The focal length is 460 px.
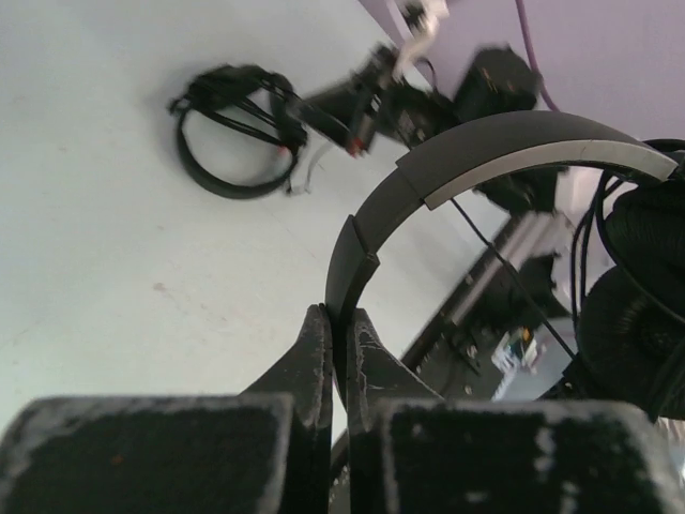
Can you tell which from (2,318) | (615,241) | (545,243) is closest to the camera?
(615,241)

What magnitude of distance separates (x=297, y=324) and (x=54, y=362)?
0.838 ft

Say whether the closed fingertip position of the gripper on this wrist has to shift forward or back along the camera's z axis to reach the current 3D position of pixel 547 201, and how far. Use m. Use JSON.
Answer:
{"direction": "forward", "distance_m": 0.297}

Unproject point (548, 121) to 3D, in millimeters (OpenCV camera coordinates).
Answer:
(51, -34, 113)

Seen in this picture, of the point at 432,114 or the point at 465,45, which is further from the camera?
the point at 465,45

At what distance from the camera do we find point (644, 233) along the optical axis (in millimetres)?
140

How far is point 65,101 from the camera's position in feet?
1.754

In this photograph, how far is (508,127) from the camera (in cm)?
11.3

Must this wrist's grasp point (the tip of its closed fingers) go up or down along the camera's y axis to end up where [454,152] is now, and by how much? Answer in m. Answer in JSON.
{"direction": "up", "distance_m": 0.044}

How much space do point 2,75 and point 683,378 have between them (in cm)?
65.9

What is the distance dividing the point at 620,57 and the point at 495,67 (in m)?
0.426

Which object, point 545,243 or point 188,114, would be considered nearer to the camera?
point 188,114

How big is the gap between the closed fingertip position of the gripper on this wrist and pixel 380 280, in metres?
0.500

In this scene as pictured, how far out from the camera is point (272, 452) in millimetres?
33

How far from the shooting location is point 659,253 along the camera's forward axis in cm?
13.8

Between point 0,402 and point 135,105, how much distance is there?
359 mm

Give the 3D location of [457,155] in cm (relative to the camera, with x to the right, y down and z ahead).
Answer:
(2.8, -2.5, 11.2)

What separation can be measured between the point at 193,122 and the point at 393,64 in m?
0.293

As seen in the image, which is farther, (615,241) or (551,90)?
(551,90)

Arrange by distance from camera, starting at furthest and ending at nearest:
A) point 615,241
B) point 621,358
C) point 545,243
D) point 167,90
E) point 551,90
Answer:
point 545,243, point 551,90, point 167,90, point 621,358, point 615,241

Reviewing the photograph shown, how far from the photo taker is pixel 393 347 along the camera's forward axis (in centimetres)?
61.9

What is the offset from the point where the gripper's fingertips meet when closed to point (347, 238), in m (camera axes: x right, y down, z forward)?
(0.002, -0.023, -0.020)

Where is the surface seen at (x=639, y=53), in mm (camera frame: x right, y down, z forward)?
(433, -297, 658)

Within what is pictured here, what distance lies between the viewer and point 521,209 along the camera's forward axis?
1.499 ft

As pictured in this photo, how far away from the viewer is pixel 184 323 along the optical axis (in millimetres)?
509

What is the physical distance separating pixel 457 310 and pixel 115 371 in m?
0.458

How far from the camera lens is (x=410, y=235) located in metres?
0.700
